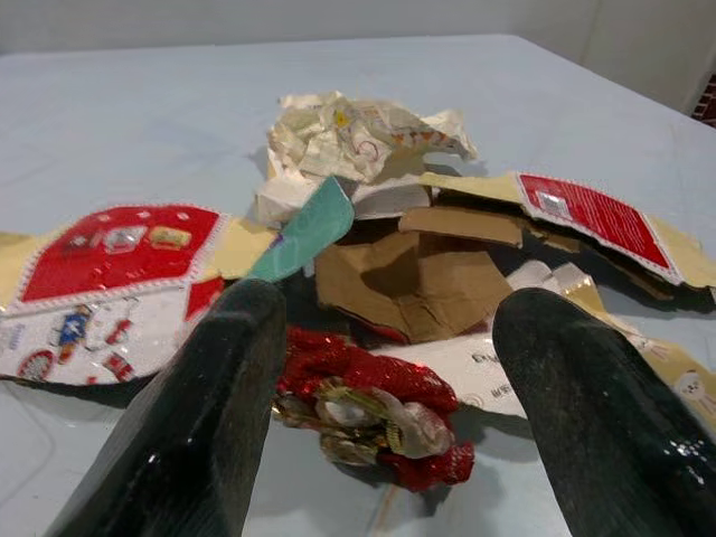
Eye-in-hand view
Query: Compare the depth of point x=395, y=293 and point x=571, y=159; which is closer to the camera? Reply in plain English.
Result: Point x=395, y=293 is nearer.
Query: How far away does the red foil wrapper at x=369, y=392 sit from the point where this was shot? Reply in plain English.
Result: Maybe 5.3 in.
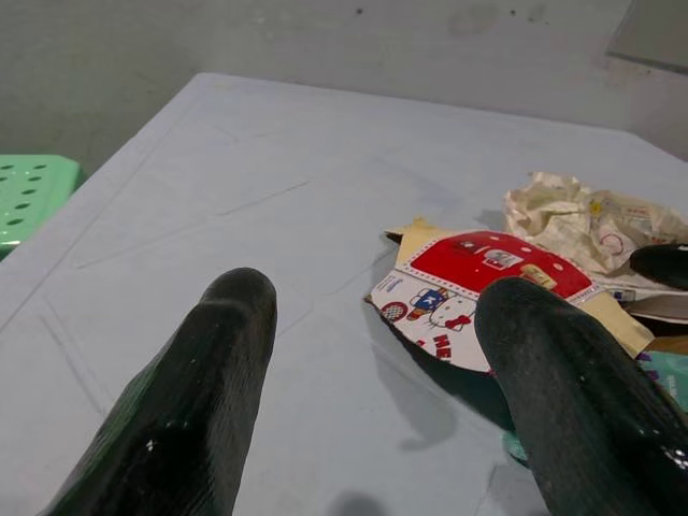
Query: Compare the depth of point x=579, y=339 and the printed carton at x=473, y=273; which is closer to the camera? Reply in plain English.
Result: Point x=579, y=339 is nearer.
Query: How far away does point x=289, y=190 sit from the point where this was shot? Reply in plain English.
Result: Maybe 14.4 in.
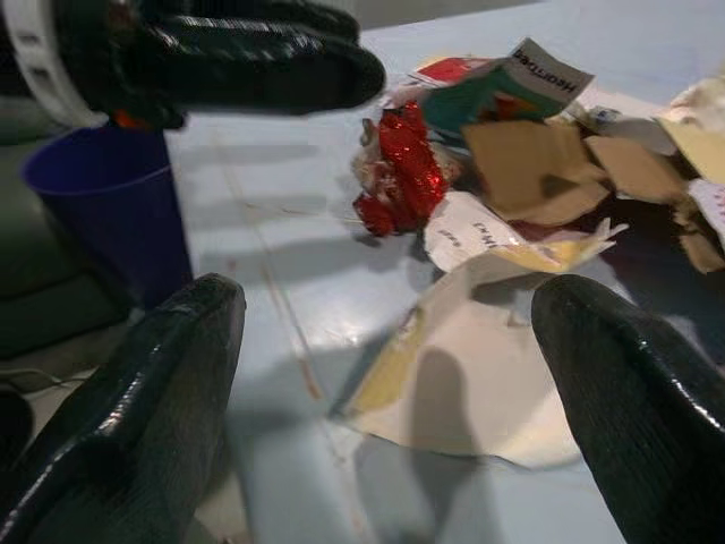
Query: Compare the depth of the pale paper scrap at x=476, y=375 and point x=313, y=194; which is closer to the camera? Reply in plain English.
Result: The pale paper scrap at x=476, y=375 is nearer.
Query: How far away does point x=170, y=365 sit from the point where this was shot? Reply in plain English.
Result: Maybe 2.6 in.
